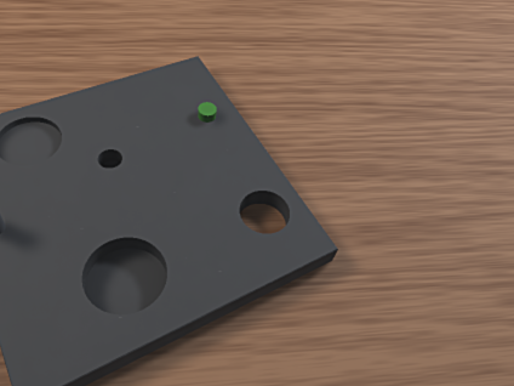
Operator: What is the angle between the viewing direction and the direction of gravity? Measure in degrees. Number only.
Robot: 35
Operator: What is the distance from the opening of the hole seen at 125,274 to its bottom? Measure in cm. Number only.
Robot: 1.2
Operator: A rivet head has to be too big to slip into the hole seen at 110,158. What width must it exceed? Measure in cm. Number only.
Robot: 1.5
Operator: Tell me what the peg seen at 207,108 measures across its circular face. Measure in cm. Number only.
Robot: 1.2
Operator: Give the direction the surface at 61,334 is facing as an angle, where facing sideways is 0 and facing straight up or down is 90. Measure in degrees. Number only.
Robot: 90
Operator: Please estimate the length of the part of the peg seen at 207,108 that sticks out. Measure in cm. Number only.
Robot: 0.7
